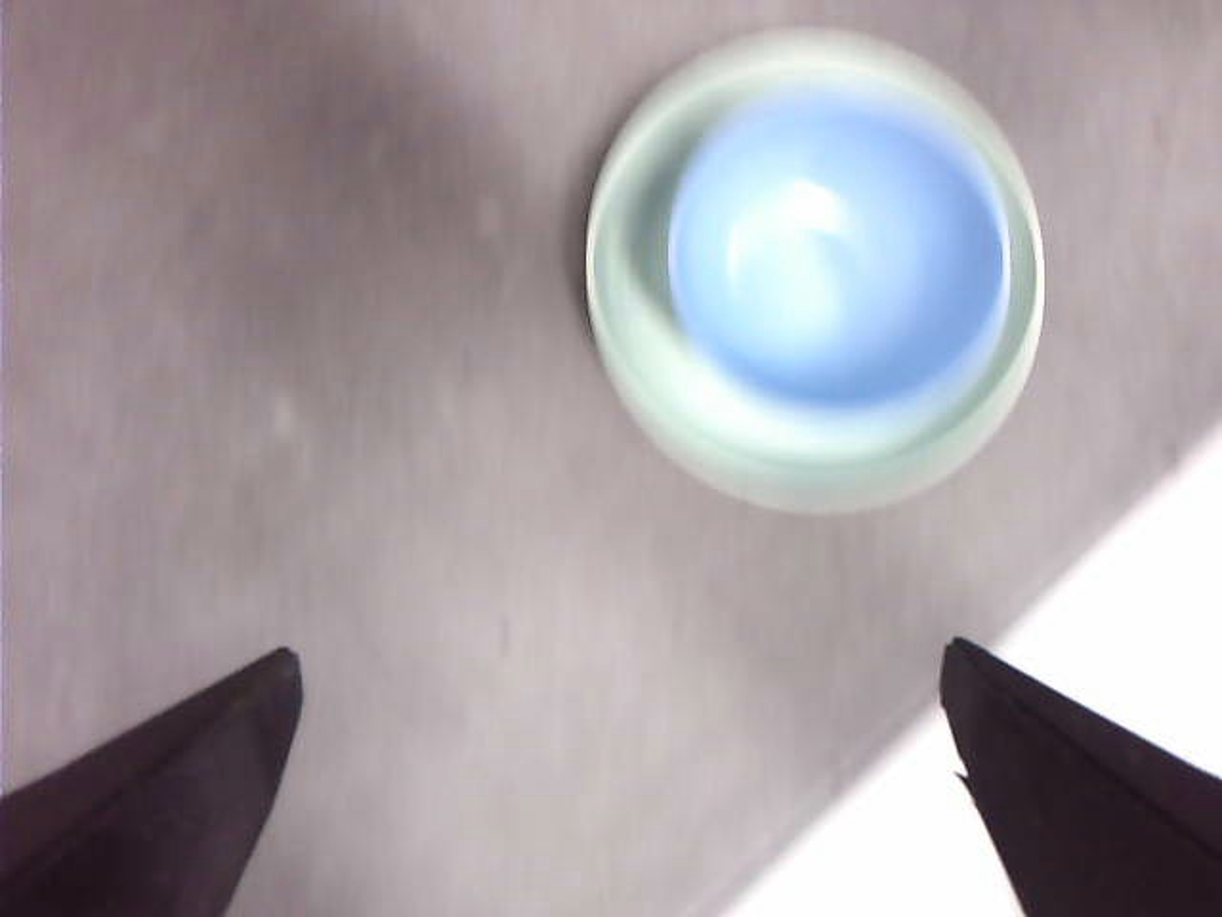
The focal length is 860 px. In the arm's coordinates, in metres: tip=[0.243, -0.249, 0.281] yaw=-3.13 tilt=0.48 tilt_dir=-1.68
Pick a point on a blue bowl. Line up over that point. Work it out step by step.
Blue bowl: pixel (842, 243)
Going straight down, the gripper lands at: (594, 596)
Offset right in the picture ~ 0.113 m
Offset up in the picture ~ 0.158 m
Picture right, in the arm's axes = (cos(yaw), sin(yaw)) = (cos(-3.13), sin(-3.13)) = (-1.000, -0.012)
Picture up, in the arm's axes = (-sin(yaw), cos(yaw)) = (0.012, -1.000)
Move = offset right * picture right + offset up * picture up = 0.113 * (-1.000, -0.012) + 0.158 * (0.012, -1.000) = (-0.111, -0.159) m
New position = tip + move = (0.243, -0.249) + (-0.111, -0.159) = (0.132, -0.408) m
Distance to move = sqrt((-0.111)**2 + (-0.159)**2) = 0.194 m
Lined up before moving (within 0.02 m)? 0.194 >= 0.02, so no
